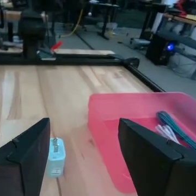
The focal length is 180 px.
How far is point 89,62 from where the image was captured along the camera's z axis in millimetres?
673

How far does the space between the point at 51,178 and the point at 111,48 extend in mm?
3791

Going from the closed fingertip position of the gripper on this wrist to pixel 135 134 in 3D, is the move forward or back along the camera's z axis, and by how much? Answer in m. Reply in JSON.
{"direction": "back", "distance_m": 0.023}

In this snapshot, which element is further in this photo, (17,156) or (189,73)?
(189,73)

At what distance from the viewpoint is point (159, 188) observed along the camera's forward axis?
7.1 centimetres

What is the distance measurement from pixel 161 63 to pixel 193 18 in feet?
2.79

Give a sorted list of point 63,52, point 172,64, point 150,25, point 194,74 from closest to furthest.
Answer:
point 63,52, point 194,74, point 172,64, point 150,25

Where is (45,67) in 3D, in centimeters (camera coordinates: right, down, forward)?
(-18.2, -10.7, 59.2)

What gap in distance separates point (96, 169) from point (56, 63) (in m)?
0.43

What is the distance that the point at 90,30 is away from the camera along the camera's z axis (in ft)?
15.86

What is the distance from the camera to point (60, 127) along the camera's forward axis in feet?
1.19

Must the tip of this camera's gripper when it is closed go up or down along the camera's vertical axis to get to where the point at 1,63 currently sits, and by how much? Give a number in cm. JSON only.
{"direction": "up", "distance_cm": 13.2}

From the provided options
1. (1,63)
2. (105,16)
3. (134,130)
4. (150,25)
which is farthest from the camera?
(105,16)

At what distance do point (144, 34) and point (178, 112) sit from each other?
4078mm

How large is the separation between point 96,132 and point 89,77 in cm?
29.0

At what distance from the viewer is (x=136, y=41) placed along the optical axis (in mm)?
4020

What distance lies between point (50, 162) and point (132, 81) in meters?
0.45

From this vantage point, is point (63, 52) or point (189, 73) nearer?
point (63, 52)

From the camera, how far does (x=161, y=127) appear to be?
0.41 metres

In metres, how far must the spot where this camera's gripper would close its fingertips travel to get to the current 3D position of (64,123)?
0.28

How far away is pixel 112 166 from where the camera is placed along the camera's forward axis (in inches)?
11.17

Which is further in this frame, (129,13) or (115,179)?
(129,13)

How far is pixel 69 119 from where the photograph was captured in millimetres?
392

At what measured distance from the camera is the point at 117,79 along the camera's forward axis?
2.022ft

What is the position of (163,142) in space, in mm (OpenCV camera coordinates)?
(26, 18, 78)

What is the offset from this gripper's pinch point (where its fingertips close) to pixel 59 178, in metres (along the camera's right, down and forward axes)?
(-0.053, 0.107, 0.160)

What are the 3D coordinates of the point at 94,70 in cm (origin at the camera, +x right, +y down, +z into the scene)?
(-1.5, -9.7, 64.3)
